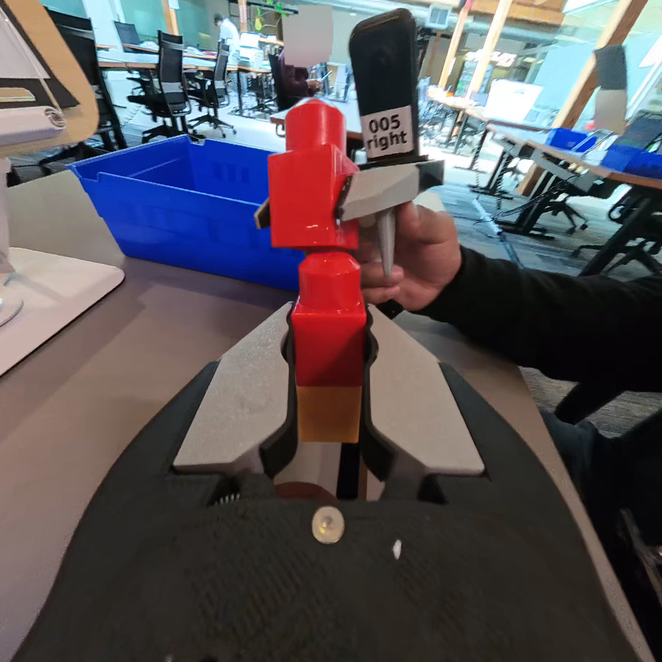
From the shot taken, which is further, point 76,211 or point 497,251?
point 497,251

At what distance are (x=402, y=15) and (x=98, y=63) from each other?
132.95 inches

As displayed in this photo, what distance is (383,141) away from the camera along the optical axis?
222 millimetres

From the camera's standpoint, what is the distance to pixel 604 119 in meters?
1.751

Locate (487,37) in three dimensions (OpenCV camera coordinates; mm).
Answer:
(2728, -5106, 4836)

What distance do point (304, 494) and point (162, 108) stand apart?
13.711ft

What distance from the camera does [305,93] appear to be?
9.028ft

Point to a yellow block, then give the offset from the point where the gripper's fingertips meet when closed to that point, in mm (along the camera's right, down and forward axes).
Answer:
(329, 415), offset (0, 57, -14)

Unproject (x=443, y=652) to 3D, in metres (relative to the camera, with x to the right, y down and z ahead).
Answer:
(0.015, 0.043, 0.037)

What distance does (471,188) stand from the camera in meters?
3.722

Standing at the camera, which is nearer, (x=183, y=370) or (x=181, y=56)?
(x=183, y=370)

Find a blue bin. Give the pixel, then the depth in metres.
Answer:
(172, 200), 0.279 metres

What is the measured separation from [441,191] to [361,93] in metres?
3.824

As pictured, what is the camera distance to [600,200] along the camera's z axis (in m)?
3.874

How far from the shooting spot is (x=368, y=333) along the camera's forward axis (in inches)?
4.36

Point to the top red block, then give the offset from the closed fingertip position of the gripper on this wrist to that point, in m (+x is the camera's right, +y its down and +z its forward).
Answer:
(311,193), offset (-0.007, -0.040, -0.042)

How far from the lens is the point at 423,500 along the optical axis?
6.7cm

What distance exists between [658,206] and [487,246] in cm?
98.1

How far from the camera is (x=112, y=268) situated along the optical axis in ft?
1.064

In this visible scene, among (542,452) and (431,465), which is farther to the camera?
(542,452)

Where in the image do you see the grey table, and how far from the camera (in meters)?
(89,358), 0.238 meters
